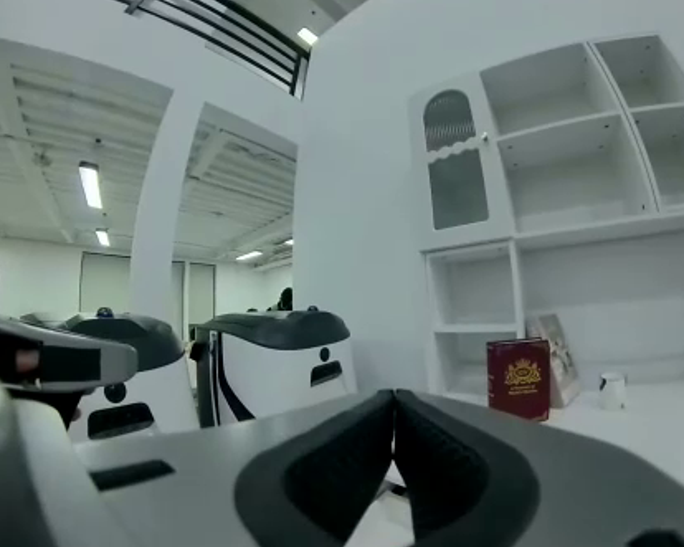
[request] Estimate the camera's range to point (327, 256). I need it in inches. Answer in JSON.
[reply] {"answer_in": 62}
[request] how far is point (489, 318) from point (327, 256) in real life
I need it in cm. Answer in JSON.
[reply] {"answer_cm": 101}
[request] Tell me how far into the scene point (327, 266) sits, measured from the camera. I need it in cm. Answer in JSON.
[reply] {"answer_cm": 156}
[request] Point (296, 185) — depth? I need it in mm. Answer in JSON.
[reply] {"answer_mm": 1910}
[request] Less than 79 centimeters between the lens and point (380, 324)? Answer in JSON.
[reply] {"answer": false}
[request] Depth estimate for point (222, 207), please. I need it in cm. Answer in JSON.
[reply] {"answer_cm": 388}
